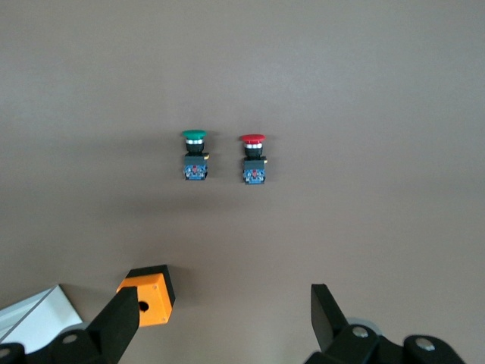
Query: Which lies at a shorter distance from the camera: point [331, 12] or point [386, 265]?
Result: point [331, 12]
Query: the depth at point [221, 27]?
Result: about 44.5 cm
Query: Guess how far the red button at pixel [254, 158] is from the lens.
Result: about 47.4 cm
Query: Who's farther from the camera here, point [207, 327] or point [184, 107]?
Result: point [207, 327]
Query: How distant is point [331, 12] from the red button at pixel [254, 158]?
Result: about 25.0 cm
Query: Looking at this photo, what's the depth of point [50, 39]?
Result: about 45.0 cm
